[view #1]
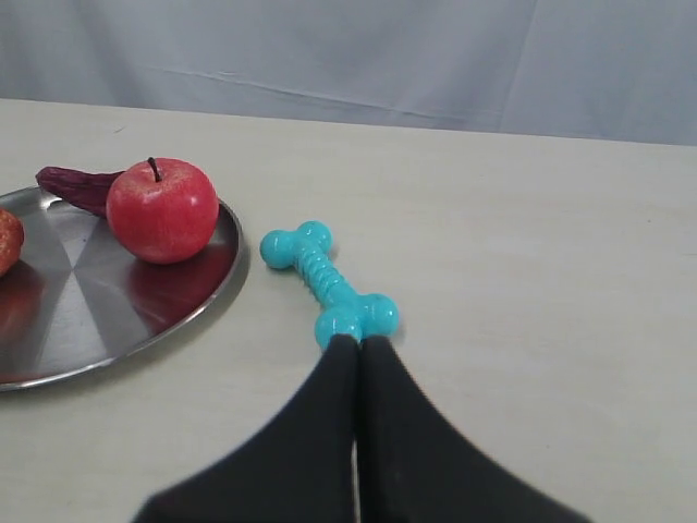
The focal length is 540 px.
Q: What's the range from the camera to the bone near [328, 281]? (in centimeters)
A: 38.4cm, roughly.
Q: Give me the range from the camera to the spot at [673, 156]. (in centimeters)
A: Roughly 63.8cm.
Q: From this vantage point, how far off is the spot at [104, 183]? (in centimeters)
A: It's about 48.9cm away.
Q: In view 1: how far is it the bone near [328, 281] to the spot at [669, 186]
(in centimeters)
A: Looks like 41.2cm.
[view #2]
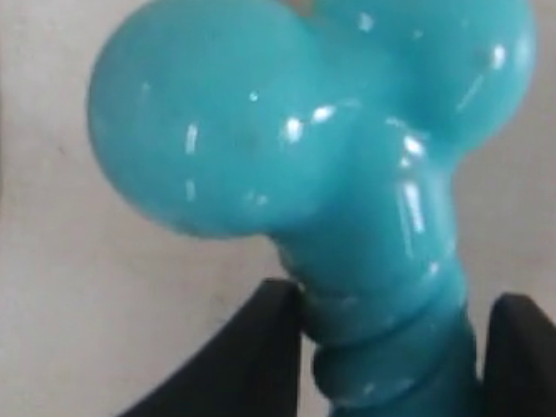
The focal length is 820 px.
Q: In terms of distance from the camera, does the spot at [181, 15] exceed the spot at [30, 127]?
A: No.
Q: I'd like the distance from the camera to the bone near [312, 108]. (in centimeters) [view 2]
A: It's roughly 9.8cm from the lens.
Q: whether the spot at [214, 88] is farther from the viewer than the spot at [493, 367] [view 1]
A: Yes.
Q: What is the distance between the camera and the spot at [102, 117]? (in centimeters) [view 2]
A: Its depth is about 10.1cm.
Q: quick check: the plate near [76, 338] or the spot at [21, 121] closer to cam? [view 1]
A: The plate near [76, 338] sits closer.
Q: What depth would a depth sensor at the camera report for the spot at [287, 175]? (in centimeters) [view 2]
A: It's 9.7cm away.
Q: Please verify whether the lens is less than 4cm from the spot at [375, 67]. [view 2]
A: No.
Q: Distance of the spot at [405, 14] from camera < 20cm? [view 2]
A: Yes.
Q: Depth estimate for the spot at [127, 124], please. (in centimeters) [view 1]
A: Roughly 69.3cm from the viewpoint.
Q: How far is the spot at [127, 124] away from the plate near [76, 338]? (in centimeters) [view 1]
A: That's roughly 39.9cm.
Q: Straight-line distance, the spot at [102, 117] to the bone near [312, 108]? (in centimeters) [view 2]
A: Estimated: 2.5cm.
